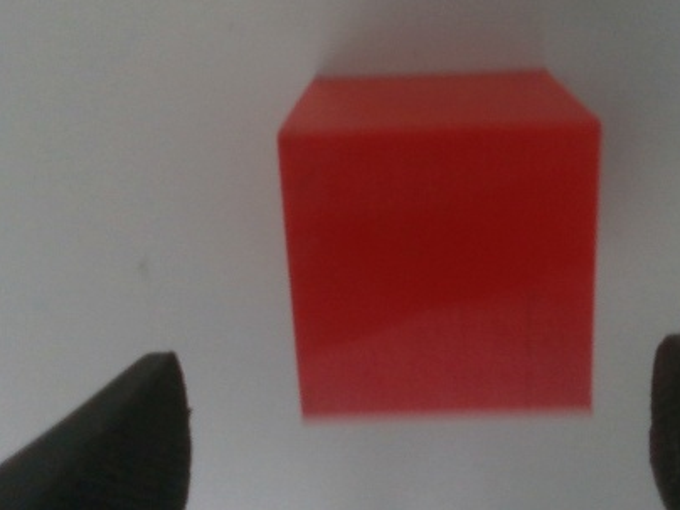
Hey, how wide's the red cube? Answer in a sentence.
To grasp the red cube, the gripper must open about 1.9 inches.
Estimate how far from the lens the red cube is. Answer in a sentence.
The red cube sits 4.5 inches from the camera.
